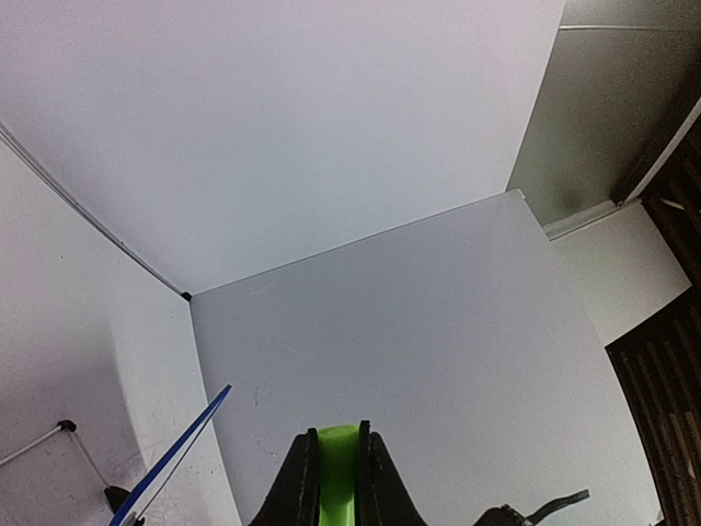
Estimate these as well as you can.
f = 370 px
### Looking at this photo, what's the depth of the spot at 583,327, in cm? Answer in JSON.
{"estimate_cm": 80.8}

### Give me the depth of the spot at 448,426. Give it in cm. Answer in JSON.
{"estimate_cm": 74.9}

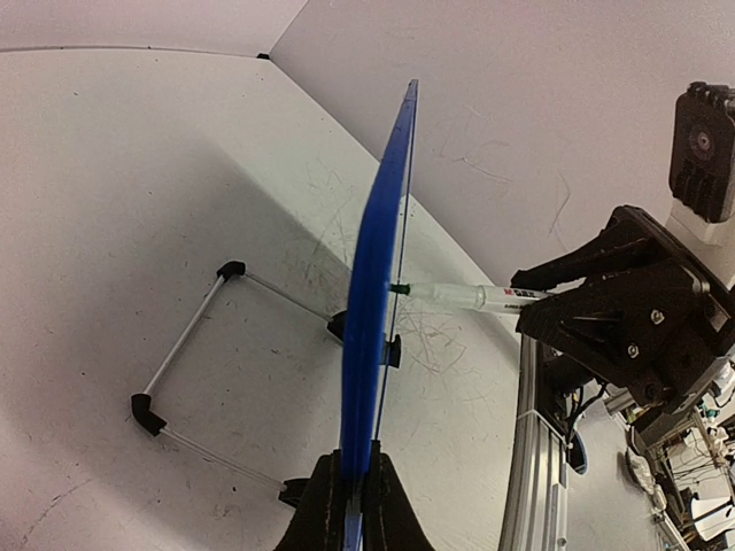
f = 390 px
### Looking at this photo, what's the depth of the spot at 430,17, in cm? Answer in JSON.
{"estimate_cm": 59.1}

### Give me the depth of the spot at 575,424. Give it in cm. Answer in JSON.
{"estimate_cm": 49.7}

